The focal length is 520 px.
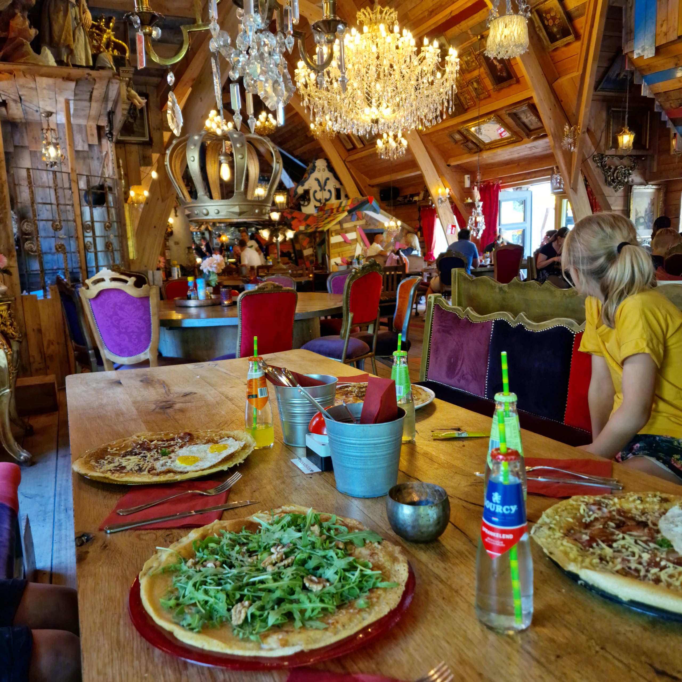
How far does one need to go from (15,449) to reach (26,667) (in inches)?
108

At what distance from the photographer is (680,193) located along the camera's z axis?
27.4ft

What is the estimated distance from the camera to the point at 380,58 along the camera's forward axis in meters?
6.16

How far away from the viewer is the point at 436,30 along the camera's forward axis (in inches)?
318

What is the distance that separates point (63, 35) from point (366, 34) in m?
3.06

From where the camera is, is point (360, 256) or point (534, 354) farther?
point (360, 256)

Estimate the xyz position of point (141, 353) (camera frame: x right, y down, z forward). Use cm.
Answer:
(-132, 8, 348)

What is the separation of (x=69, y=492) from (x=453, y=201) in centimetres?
1032

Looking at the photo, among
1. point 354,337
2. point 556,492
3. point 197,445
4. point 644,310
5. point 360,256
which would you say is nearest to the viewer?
point 556,492

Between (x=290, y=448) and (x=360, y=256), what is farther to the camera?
(x=360, y=256)

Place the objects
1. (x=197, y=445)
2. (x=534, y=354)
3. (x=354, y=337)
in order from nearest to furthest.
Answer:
(x=197, y=445)
(x=534, y=354)
(x=354, y=337)

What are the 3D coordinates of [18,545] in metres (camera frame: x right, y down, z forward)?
(-0.98, 0.62, 1.60)

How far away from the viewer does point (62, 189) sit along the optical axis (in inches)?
239

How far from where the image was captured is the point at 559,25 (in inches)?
267

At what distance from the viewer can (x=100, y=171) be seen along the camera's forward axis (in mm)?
6805

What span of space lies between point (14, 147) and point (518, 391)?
20.5 feet

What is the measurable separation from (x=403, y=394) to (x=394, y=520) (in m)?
0.50

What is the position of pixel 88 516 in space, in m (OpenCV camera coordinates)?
(-0.45, 0.31, 0.94)

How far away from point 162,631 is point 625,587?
553 millimetres

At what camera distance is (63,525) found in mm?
2385

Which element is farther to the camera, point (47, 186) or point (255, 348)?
point (47, 186)

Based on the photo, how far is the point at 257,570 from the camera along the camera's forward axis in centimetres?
69

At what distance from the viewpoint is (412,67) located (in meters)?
6.25
